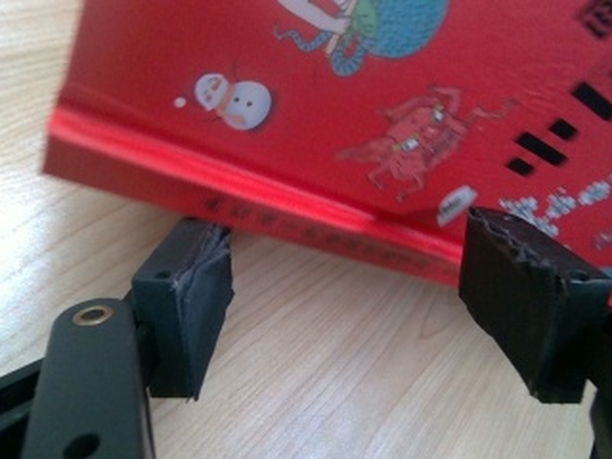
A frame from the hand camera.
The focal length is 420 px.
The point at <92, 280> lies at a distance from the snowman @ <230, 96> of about 78 millimeters.
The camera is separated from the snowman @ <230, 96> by 100 millimeters.
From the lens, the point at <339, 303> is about 184 millimeters away.
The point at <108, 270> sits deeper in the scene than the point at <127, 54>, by 54 millimeters.
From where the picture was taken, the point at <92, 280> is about 134 millimeters away.
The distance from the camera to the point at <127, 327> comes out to 66 millimeters.
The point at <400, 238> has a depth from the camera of 128 millimeters.
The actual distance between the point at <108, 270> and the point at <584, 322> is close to 132 millimeters.
